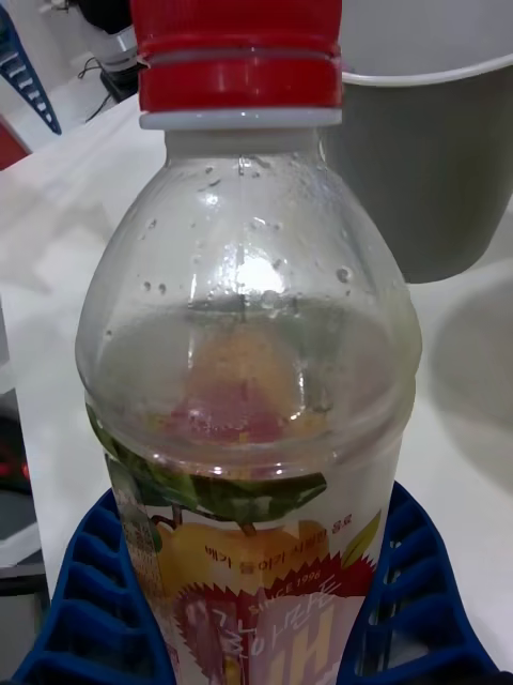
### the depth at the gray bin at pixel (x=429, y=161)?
28.9 centimeters

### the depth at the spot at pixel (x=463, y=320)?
40.2 centimeters

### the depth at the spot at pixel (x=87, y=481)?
42.3 centimeters

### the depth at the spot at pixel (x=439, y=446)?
35.2 centimeters

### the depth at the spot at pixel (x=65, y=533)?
40.1 centimeters

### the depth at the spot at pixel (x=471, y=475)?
33.6 centimeters

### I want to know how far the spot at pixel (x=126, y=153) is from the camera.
70.1 centimeters

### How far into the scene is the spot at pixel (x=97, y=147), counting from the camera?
73.3 centimeters

